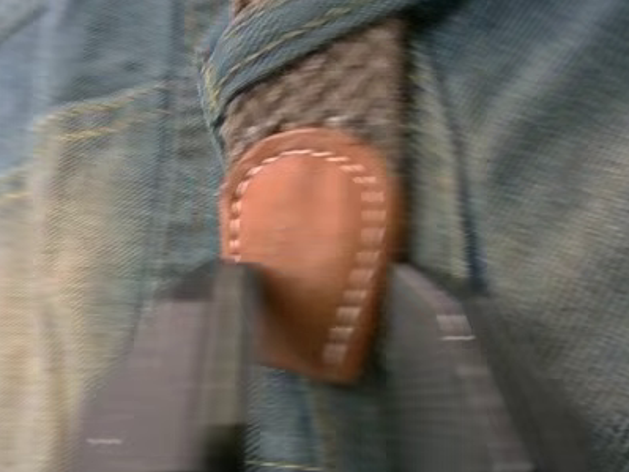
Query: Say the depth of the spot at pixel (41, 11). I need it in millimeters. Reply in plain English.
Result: The depth is 170 millimetres.
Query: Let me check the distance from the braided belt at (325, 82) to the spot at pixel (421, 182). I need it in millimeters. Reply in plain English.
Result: That's roughly 23 millimetres.
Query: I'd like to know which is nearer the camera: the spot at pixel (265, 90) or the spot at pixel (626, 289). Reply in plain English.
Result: The spot at pixel (626, 289), it seems.
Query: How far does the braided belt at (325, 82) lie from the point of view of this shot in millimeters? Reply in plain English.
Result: Depth: 104 millimetres.
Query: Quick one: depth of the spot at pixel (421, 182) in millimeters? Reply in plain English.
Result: Looks like 104 millimetres.
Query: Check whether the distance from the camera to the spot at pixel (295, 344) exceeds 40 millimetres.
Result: yes
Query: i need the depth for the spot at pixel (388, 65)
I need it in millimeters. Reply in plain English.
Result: 101 millimetres.
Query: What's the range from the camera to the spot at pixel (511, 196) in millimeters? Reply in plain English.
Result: 99 millimetres.
